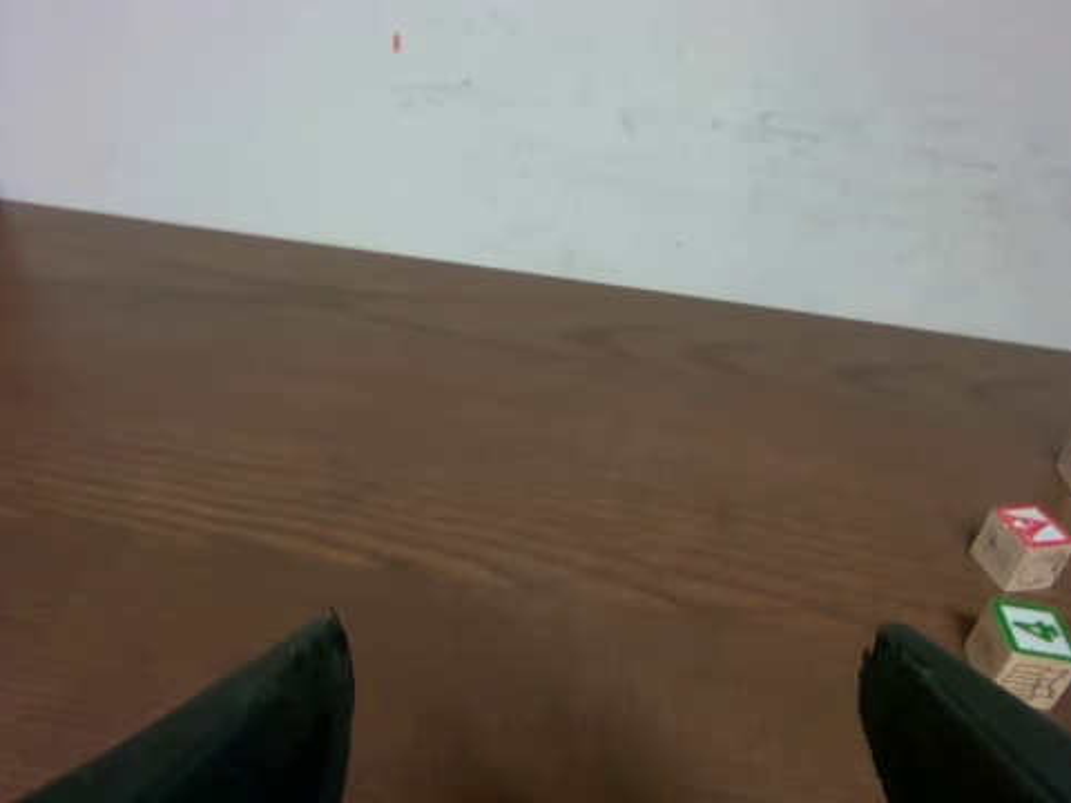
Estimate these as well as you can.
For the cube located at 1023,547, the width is 4 cm.
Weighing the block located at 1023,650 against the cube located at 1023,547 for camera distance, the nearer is the block.
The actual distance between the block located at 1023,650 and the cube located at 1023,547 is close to 7 cm.
